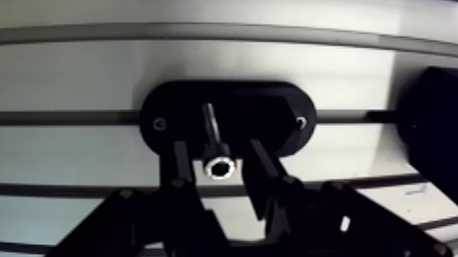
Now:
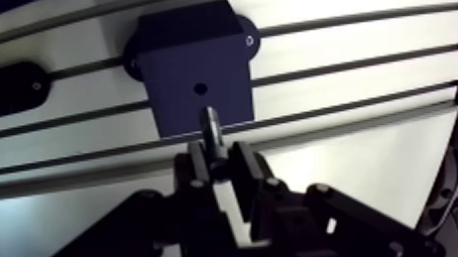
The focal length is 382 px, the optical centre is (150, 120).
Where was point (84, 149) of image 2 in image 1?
hidden
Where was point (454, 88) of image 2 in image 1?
out of view
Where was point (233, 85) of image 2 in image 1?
out of view
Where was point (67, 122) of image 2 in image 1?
hidden
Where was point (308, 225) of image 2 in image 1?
on the gripper
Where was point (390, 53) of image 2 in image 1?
out of view
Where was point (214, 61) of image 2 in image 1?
out of view
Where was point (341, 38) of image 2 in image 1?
out of view
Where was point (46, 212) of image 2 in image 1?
out of view
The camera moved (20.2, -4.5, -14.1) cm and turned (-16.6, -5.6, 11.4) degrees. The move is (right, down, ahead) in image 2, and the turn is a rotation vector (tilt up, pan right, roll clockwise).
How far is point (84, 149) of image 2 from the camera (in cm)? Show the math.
Match in image 1: hidden, so can't triangulate
Estimated depth ~ 39.1 cm
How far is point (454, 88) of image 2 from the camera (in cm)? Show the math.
Match in image 1: out of view, so can't triangulate
Estimated depth ~ 34.5 cm
